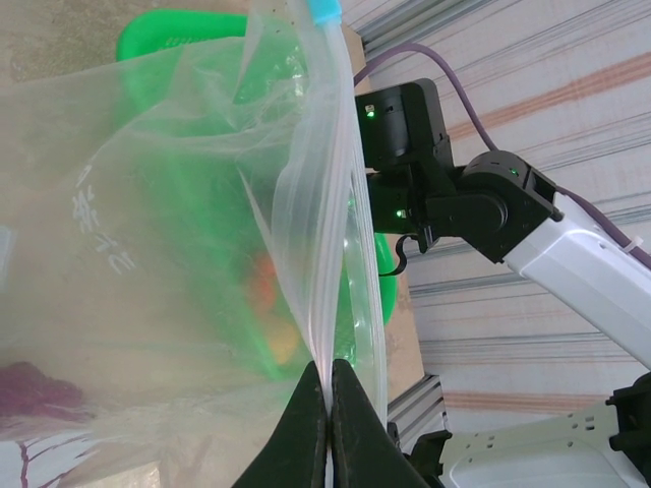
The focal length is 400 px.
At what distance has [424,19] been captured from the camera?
31.34 inches

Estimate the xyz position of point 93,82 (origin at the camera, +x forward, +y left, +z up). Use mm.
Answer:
(343, 200, 139)

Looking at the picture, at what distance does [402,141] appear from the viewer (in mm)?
306

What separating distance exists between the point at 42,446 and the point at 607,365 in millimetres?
765

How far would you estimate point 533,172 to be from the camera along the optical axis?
12.07 inches

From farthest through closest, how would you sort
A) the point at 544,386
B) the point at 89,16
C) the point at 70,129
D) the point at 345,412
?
the point at 544,386
the point at 89,16
the point at 70,129
the point at 345,412

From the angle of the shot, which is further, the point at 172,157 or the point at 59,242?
the point at 172,157

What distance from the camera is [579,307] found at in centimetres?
29.2

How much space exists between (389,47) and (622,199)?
1.753ft

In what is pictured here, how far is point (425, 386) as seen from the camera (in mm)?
756

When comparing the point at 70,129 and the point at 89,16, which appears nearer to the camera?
the point at 70,129

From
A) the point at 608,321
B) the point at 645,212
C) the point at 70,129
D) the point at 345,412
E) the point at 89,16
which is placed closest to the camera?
the point at 345,412

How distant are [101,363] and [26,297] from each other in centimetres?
7.6

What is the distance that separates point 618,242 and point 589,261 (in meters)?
0.031

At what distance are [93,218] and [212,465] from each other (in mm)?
249

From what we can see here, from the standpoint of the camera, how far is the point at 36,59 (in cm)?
32.3

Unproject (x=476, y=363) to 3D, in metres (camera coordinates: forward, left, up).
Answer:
(0.765, -0.301, -0.237)

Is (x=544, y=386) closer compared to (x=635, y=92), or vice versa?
(x=635, y=92)

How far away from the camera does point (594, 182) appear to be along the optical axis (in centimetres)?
64.9

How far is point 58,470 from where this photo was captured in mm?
284

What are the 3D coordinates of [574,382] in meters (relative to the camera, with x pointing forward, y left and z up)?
(0.672, -0.433, -0.242)

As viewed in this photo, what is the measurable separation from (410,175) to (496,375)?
0.589 m

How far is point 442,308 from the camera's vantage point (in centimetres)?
80.1
